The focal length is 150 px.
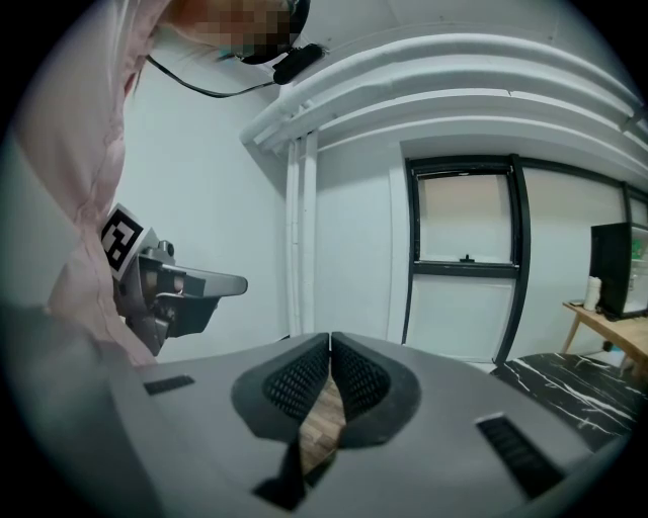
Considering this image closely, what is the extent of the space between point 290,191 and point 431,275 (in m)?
1.322

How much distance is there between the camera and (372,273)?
1.058 m

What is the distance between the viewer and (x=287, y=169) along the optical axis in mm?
1498

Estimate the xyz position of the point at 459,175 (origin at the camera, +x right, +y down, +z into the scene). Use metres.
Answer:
(1.020, -0.633, 0.892)

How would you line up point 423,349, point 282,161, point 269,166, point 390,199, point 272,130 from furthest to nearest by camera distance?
point 282,161, point 269,166, point 423,349, point 272,130, point 390,199

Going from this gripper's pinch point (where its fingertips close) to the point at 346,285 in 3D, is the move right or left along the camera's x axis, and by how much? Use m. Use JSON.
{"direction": "right", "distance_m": 0.151}

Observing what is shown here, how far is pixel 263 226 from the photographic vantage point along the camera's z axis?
1.315 meters

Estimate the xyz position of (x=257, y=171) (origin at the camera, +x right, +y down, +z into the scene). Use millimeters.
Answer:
(-643, -775, 1215)

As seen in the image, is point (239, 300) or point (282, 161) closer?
point (239, 300)

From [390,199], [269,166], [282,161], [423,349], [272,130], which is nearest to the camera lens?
[390,199]

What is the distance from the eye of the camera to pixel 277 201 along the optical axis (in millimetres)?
1431

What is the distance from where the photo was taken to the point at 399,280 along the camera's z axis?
950 mm

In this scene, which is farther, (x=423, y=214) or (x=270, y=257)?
(x=270, y=257)

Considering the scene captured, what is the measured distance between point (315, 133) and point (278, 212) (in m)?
0.799

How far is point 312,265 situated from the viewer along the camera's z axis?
3.617 feet

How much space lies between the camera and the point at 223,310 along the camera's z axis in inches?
39.50

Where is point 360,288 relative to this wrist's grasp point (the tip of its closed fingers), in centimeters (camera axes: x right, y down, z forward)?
(24.9, 18.8, 100.4)

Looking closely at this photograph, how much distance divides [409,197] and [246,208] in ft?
4.379

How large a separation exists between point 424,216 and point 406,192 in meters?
0.358

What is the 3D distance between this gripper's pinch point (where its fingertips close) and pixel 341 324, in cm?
123.6

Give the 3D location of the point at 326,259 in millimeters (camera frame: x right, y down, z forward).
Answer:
(-15, 25, 1262)

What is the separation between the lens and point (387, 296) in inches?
39.54

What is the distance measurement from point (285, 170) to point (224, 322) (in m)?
1.551

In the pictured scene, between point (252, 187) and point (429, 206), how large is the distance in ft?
4.930

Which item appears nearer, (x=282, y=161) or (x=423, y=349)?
(x=423, y=349)

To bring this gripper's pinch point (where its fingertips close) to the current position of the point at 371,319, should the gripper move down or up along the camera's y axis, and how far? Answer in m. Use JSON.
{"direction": "down", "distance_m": 0.418}

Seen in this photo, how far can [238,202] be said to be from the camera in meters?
1.101
